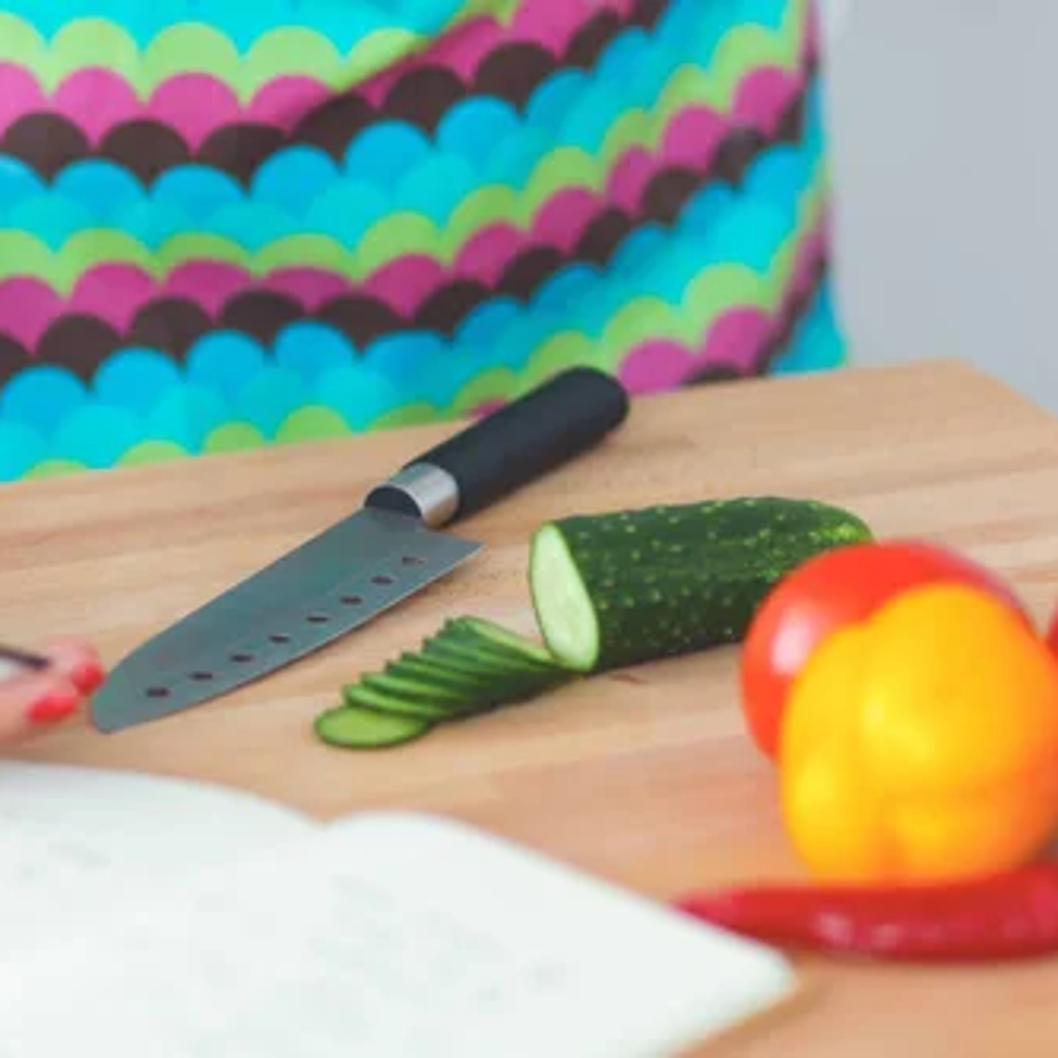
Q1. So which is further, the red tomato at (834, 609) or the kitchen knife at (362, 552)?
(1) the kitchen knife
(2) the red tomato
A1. (1)

